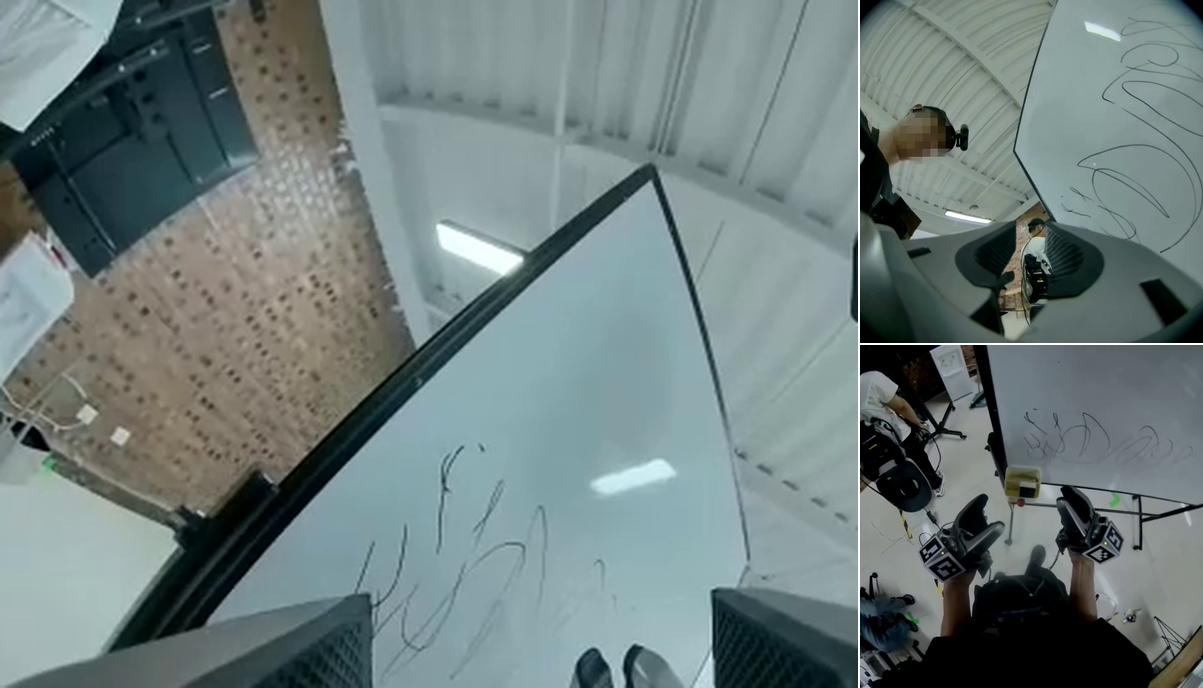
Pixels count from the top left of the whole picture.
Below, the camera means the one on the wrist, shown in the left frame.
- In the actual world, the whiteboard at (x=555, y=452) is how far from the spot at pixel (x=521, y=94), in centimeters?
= 204
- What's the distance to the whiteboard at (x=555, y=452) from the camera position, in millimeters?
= 347
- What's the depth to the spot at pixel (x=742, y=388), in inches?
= 67
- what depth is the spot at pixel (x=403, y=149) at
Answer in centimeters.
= 260
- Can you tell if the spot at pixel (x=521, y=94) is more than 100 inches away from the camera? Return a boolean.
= false
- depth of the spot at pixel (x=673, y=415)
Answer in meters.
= 0.47
